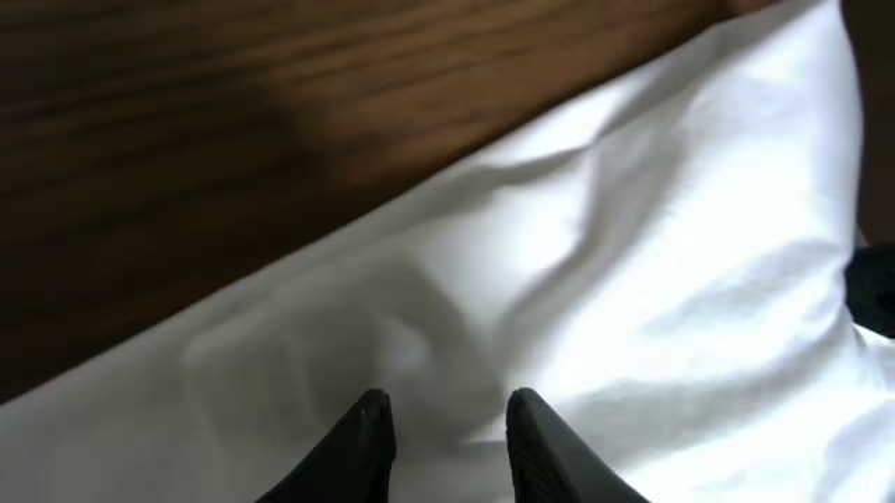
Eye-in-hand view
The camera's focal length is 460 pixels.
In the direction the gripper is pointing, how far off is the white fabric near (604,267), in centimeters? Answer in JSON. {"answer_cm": 3.4}
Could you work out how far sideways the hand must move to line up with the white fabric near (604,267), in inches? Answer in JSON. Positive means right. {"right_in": 1.6}
